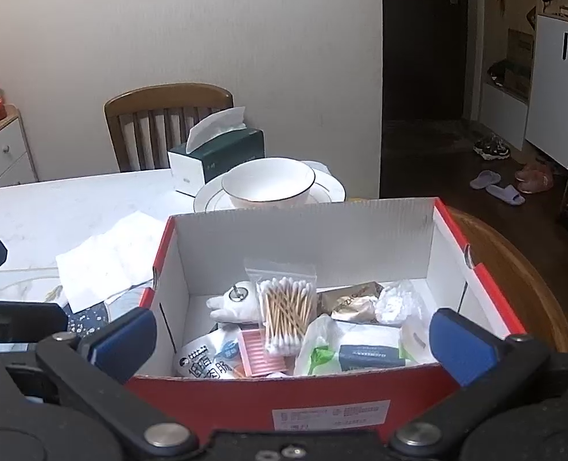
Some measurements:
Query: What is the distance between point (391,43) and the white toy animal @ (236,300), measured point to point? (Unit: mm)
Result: 2837 millimeters.
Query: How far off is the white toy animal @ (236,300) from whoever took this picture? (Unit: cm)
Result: 39.0 centimeters.
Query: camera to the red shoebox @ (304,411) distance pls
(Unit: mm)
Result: 267 millimeters.
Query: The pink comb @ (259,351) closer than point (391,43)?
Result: Yes.
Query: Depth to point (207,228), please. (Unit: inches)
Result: 17.1 inches.
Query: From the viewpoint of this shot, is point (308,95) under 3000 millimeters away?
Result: Yes.
